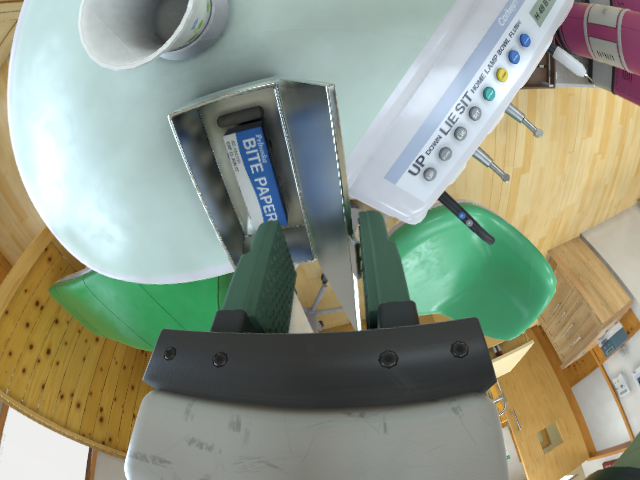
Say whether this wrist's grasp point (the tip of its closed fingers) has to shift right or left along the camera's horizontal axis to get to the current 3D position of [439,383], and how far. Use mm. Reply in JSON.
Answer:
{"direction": "right", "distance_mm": 25}

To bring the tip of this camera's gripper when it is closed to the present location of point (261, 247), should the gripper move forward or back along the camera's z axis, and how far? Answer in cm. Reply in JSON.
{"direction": "back", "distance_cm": 2.4}

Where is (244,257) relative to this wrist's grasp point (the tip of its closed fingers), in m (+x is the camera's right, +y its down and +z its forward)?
(-0.032, 0.004, -0.027)

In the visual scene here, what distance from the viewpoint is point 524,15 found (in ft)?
0.47

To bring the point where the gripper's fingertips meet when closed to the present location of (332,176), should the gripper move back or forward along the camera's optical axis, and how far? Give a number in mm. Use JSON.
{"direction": "back", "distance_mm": 23}

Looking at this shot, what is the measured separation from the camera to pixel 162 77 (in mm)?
165

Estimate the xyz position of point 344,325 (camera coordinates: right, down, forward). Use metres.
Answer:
(0.176, 0.615, 1.863)

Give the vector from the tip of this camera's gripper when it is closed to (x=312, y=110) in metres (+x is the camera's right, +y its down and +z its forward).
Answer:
(-0.005, -0.056, -0.030)

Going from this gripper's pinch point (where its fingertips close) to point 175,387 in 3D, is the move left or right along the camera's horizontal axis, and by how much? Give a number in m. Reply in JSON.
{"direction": "left", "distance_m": 0.041}

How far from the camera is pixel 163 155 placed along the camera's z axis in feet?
0.68

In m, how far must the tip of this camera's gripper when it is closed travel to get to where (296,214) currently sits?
0.14

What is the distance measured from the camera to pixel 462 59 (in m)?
0.18

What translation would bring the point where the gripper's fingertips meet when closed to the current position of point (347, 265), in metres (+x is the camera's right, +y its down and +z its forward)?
(0.012, 0.010, 0.006)

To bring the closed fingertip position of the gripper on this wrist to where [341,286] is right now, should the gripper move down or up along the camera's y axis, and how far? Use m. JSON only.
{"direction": "down", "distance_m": 0.027}

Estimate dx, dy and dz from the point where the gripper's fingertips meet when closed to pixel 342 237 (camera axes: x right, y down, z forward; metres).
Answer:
(0.009, -0.004, -0.004)

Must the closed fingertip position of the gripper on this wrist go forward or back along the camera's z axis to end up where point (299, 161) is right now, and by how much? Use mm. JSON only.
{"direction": "forward", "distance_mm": 29}

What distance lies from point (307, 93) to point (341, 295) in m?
0.13

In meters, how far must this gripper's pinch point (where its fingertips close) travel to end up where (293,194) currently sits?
0.13

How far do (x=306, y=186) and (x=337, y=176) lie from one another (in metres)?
0.07

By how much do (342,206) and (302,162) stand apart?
0.187 ft
